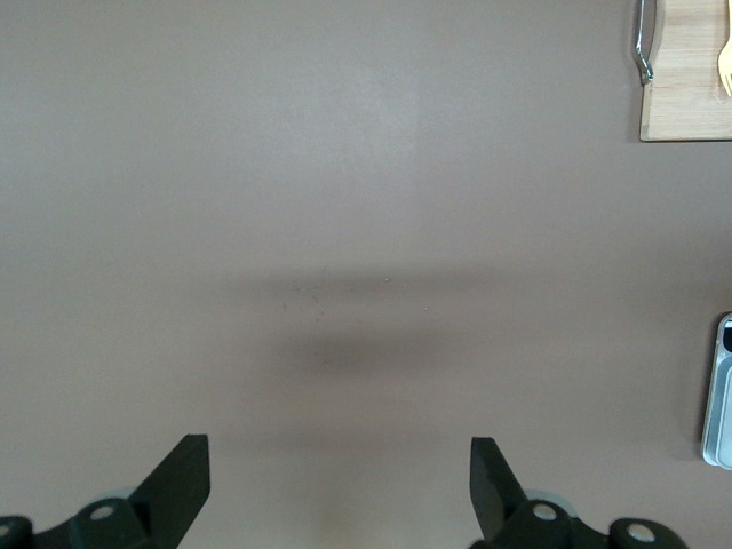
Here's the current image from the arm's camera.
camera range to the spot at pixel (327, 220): 516 millimeters.
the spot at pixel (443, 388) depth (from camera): 562 millimeters.
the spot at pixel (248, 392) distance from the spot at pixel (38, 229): 315 millimeters.
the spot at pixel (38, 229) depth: 517 millimeters.
